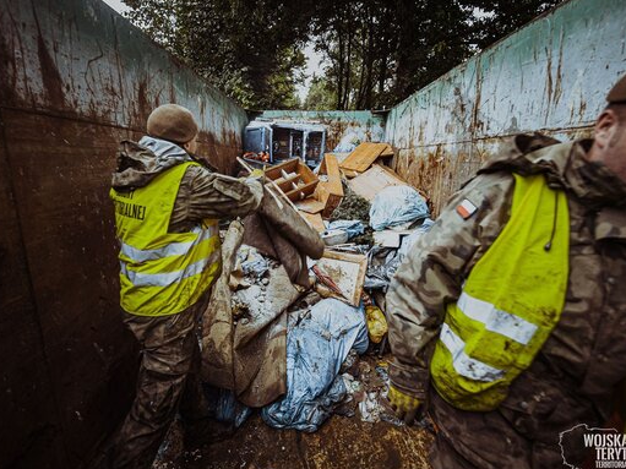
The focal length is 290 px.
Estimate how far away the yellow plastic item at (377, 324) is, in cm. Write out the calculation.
Opposite edges: (373, 305), (379, 343)
Real span ~ 38.3 cm
Span in the image = sqrt((379 - 373)**2 + (343 - 305)**2) = 38 px
Distance = focal length * real span / span in the image = 290 * 38.3 / 38 = 292.3 cm
